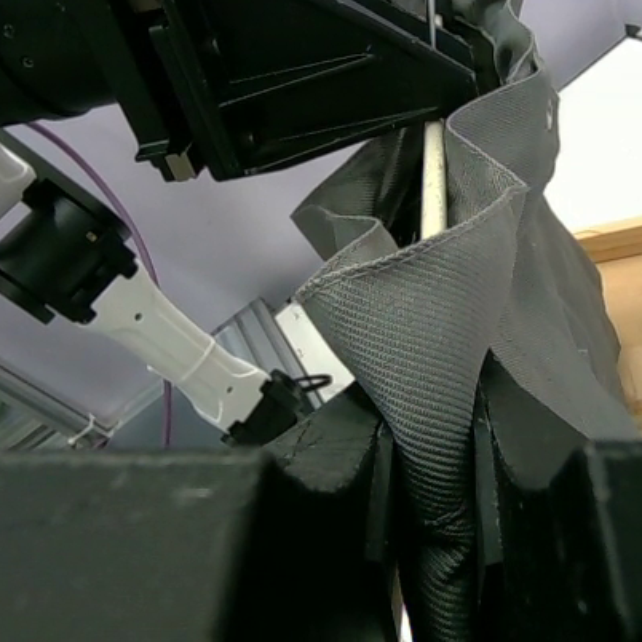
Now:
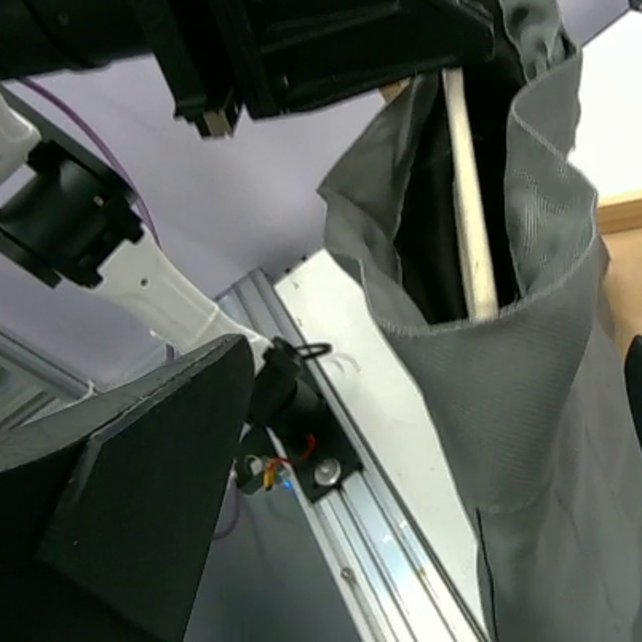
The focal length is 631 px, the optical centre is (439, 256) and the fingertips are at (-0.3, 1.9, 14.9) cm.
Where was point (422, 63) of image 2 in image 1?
[401, 115]
